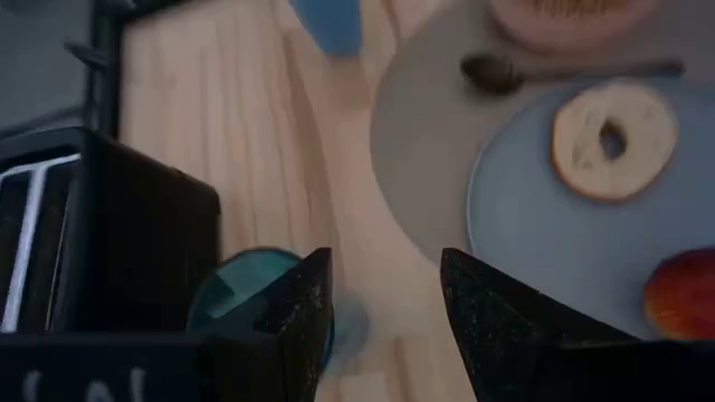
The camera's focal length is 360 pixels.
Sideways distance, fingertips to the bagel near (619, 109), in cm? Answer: right by 22.0
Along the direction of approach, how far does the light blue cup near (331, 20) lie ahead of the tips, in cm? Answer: 29.6
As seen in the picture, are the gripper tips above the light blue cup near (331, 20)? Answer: no
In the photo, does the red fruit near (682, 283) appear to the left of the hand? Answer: no
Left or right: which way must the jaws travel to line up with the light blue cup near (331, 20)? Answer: left
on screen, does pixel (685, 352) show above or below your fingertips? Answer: below
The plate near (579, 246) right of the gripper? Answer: yes
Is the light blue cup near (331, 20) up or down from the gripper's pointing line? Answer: up
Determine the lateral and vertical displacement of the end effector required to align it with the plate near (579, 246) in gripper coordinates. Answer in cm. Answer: right by 17.9, down by 8.5
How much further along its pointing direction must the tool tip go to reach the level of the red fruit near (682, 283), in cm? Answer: 10.3
